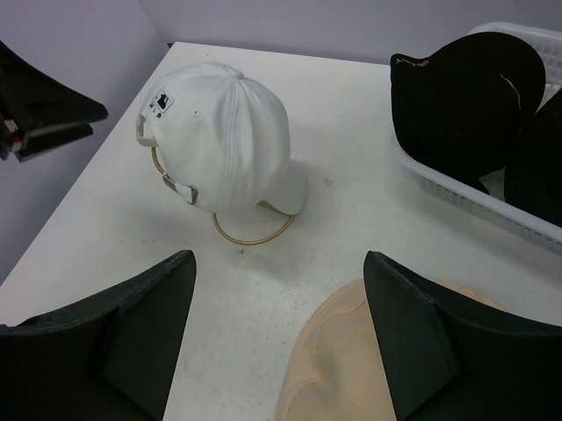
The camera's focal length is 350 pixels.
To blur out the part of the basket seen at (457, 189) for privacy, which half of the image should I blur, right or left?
Right.

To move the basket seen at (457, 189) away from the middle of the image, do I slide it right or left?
Right.

